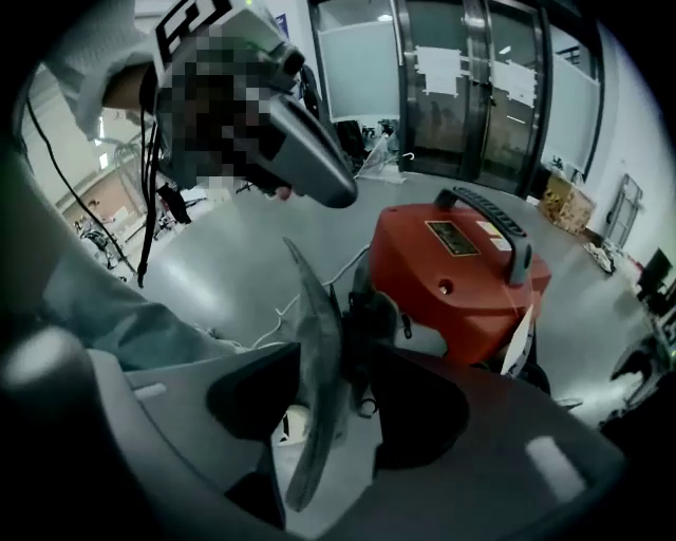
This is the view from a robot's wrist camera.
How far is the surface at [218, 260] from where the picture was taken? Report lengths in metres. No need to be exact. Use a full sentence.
Along the camera's viewing axis, the surface at [218, 260] is 0.91m out.

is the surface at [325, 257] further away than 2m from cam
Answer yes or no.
no

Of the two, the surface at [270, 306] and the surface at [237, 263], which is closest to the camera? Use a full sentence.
Checking the surface at [270, 306] against the surface at [237, 263], the one with less depth is the surface at [270, 306].

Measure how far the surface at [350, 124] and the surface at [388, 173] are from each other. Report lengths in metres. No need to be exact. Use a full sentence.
distance from the surface at [350, 124] to the surface at [388, 173] is roughly 1.04m

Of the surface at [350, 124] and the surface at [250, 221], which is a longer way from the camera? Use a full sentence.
Between the surface at [350, 124] and the surface at [250, 221], the more distant from the lens is the surface at [350, 124].

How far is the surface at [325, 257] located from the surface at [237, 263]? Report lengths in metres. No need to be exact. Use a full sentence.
A string stretched from the surface at [325, 257] to the surface at [237, 263] would measure 0.53m.

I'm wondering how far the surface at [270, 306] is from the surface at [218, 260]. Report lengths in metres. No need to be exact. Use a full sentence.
As the crow flies, the surface at [218, 260] to the surface at [270, 306] is 0.62m.

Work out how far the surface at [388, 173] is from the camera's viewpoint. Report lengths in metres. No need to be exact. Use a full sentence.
In this image, the depth of the surface at [388, 173] is roughly 1.59m.

